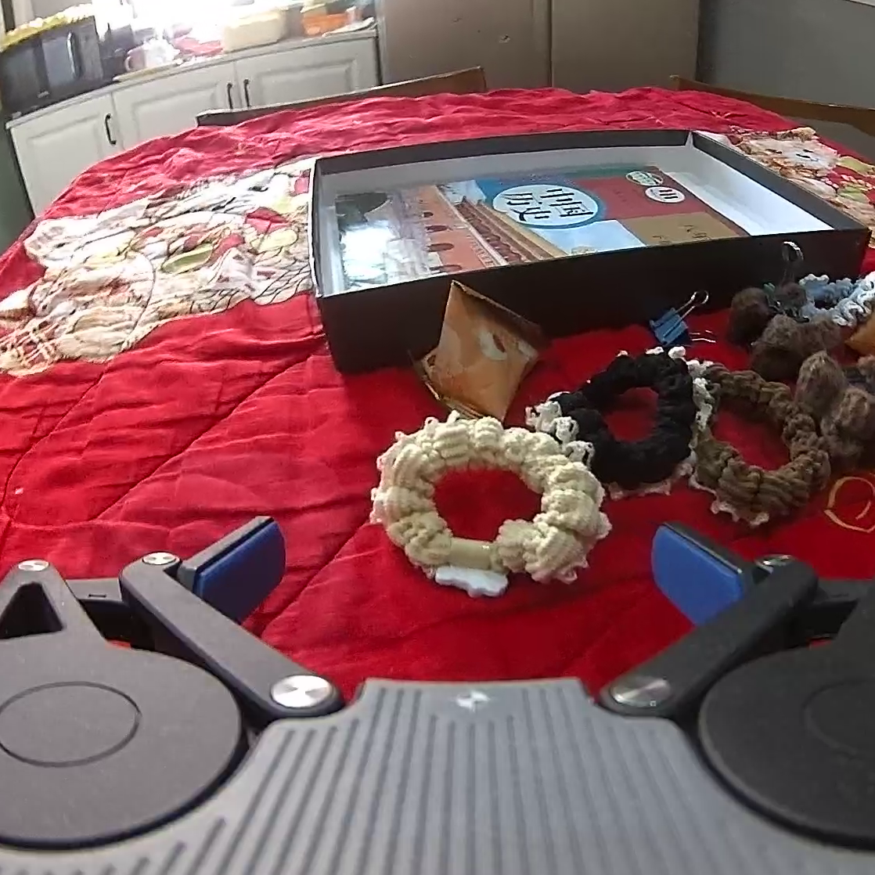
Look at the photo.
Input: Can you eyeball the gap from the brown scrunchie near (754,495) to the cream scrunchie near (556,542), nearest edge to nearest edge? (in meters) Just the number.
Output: 0.04
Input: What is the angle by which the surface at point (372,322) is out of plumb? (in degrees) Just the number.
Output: 3
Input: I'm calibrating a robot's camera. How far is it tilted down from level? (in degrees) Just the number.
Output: 45
